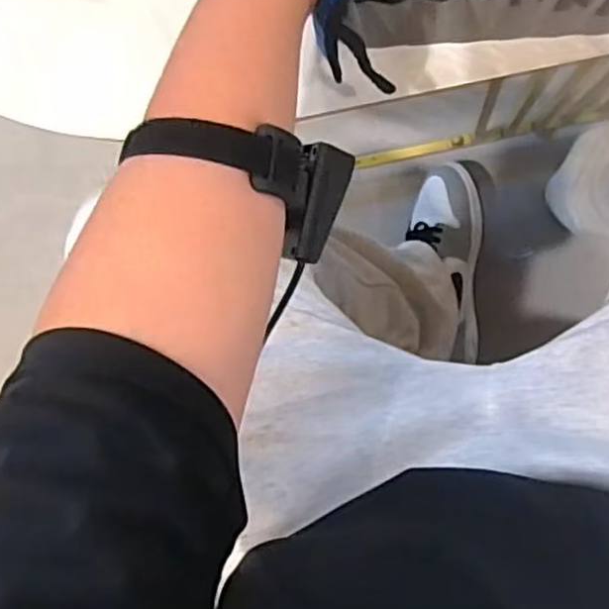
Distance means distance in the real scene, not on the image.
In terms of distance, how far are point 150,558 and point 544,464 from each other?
0.24 metres

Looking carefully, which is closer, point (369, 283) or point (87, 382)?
point (87, 382)

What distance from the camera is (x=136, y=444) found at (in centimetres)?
28.1

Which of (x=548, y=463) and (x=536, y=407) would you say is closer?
(x=548, y=463)

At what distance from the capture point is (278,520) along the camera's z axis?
459 mm

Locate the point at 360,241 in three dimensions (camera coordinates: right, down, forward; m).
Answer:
(0.066, -0.073, 0.787)

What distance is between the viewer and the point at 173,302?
1.071ft

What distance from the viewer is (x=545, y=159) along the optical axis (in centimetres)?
94.0

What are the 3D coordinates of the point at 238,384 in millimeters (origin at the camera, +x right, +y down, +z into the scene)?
(-31, 39, 348)

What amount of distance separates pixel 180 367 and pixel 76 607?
11.2cm

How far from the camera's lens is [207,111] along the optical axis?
348 millimetres

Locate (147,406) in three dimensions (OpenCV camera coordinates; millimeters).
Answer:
(-63, 41, 294)

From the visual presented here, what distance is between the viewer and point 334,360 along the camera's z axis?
0.50 m

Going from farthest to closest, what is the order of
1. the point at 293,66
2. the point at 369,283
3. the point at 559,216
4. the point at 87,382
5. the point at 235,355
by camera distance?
the point at 559,216, the point at 369,283, the point at 293,66, the point at 235,355, the point at 87,382

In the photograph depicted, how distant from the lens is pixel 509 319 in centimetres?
99.6

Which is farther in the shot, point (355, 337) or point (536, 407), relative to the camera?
point (355, 337)

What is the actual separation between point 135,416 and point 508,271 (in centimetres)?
79.7

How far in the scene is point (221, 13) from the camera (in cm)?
35.6

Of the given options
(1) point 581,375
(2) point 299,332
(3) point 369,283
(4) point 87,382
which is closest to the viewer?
(4) point 87,382

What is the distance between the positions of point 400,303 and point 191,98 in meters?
0.51

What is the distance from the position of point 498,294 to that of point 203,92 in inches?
29.05

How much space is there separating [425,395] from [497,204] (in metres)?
0.58

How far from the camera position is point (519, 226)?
38.37 inches
